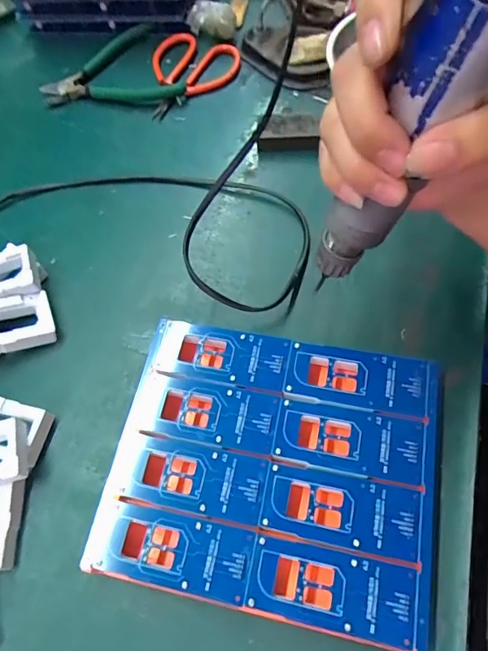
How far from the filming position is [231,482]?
275 millimetres

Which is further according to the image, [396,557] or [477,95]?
[396,557]

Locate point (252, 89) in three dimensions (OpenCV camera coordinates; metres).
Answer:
(0.009, -0.237, 0.463)

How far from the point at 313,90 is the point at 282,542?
0.40 m

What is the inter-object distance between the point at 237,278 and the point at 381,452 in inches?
6.56

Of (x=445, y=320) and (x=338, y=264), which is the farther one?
(x=445, y=320)

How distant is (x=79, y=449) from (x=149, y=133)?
30.0 cm

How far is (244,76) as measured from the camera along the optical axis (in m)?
0.47

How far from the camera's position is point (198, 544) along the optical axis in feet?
0.86

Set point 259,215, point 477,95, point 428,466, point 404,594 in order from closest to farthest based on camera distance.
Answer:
point 477,95, point 404,594, point 428,466, point 259,215

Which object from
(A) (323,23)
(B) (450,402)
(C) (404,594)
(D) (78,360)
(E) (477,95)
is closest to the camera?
(E) (477,95)

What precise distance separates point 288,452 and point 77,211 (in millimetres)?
278

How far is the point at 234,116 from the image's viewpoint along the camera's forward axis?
17.76 inches

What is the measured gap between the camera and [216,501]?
0.27 m

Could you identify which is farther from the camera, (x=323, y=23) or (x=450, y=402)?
(x=323, y=23)

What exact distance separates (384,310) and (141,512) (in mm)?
213

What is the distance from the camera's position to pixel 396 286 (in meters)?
0.34

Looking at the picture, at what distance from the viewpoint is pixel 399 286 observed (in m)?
0.34

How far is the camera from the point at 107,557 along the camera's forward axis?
0.26m

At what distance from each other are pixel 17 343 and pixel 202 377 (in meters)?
0.14

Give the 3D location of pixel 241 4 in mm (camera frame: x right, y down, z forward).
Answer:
(-3, -359, 514)

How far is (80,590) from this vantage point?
0.28 metres

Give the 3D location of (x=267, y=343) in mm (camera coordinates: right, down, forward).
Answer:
(16, 12, 313)
